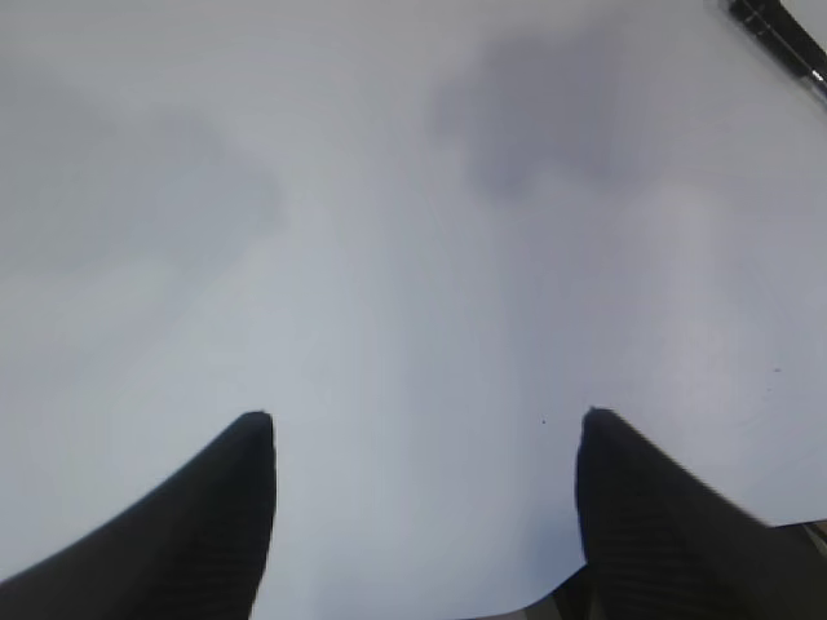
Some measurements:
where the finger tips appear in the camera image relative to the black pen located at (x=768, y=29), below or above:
Below.
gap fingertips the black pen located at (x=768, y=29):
0.246m.
